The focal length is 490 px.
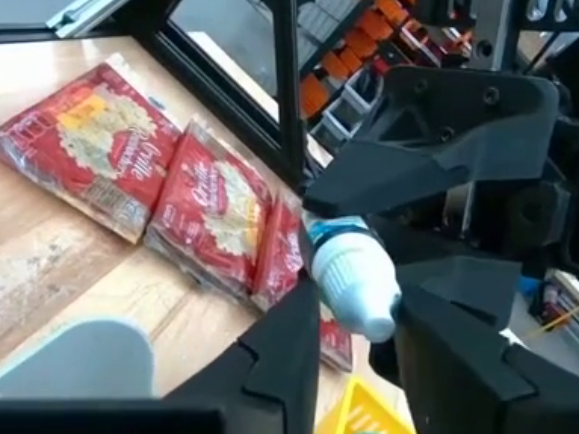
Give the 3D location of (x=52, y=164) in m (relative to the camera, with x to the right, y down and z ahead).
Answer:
(-0.142, -0.032, 0.297)

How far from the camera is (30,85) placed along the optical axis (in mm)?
354

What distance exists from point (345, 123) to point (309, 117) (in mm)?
354

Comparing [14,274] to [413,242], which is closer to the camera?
[413,242]

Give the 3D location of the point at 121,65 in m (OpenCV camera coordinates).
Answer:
(-0.143, -0.129, 0.419)

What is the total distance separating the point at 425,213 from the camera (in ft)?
0.57

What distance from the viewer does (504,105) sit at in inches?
5.72

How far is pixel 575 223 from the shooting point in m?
0.16

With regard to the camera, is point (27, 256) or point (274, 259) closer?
point (27, 256)

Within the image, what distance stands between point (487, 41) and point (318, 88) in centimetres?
232.3

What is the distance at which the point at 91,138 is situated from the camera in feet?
1.10

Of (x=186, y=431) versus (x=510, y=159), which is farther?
(x=510, y=159)

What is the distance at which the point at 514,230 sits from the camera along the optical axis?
0.532 ft

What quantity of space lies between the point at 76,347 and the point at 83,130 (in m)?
0.21

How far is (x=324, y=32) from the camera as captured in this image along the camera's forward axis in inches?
94.10

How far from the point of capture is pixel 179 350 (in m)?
0.29

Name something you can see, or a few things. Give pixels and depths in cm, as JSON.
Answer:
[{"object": "white cap", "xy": [354, 277], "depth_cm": 9.4}]

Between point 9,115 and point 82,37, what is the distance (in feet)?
0.53
